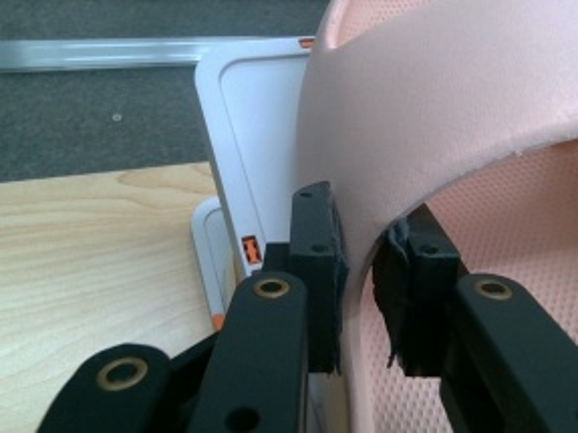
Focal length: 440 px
Roughly how far is the surface at column 11, row 27 from the surface at column 83, row 117 in the actual scene? Reply in plain English.
Answer:
approx 31.3cm
From the camera's point of view, how much farther is the surface at column 11, row 27 than the surface at column 252, row 270? Reply in plain English.
Answer:
It's 96.3cm farther away.
How far off is the surface at column 252, row 270 from the surface at column 556, row 123? Reply in plain English.
Answer:
I get 9.9cm.
